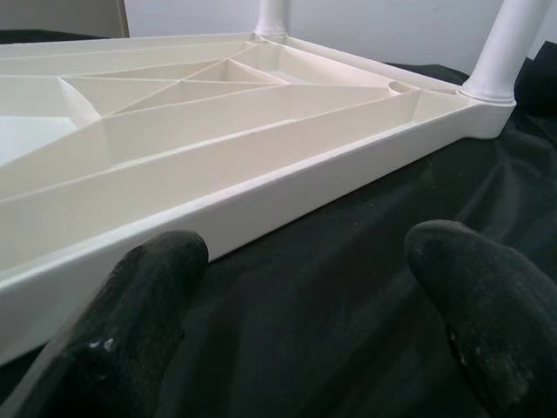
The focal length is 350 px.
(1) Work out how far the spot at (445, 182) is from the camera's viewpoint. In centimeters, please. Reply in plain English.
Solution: The spot at (445, 182) appears at a camera distance of 22 centimeters.
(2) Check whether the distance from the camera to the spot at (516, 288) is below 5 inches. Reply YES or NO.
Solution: YES
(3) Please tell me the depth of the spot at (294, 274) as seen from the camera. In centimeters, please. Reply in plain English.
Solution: Relative to the camera, the spot at (294, 274) sits at a depth of 14 centimeters.
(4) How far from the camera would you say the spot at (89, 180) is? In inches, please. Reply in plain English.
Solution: Relative to the camera, the spot at (89, 180) sits at a depth of 5 inches.
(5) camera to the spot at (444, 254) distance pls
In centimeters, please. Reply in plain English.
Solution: The depth of the spot at (444, 254) is 8 centimeters.
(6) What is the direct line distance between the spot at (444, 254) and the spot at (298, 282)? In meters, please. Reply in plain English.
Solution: The spot at (444, 254) and the spot at (298, 282) are 0.07 meters apart.
